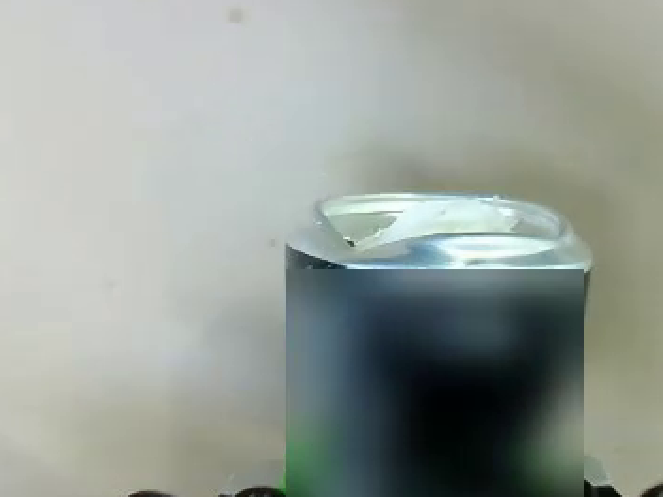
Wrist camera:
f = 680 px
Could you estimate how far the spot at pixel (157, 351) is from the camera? About 20.7 cm
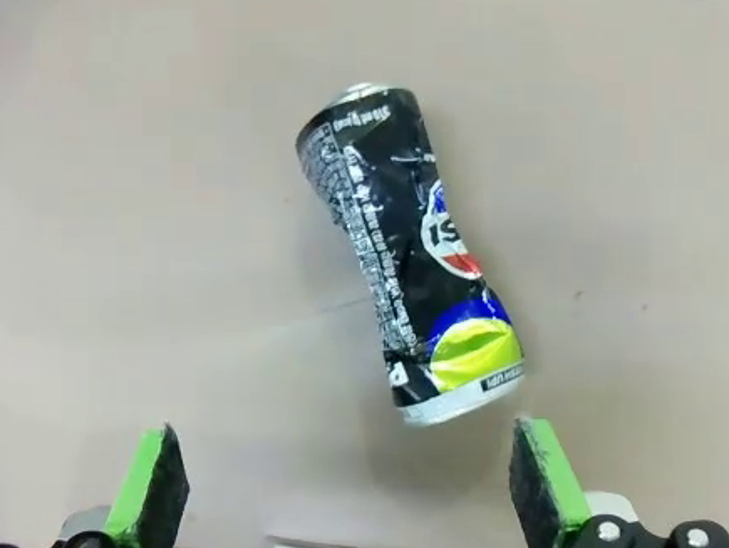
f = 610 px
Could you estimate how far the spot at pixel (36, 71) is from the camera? About 31.5 cm
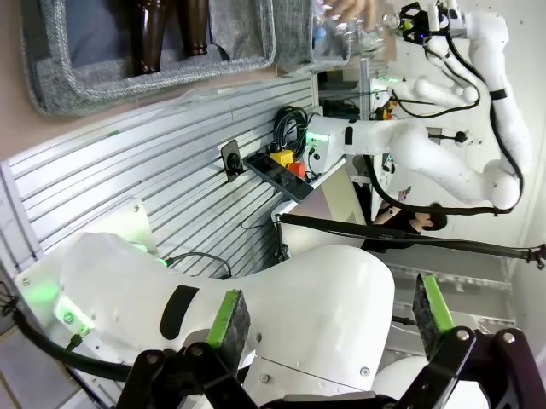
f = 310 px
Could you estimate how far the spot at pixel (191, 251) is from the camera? About 60.0 cm
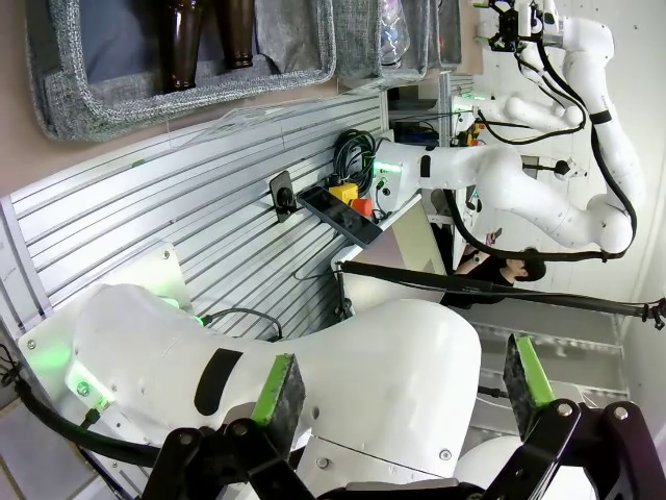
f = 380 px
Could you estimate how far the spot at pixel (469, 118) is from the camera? About 187.3 cm
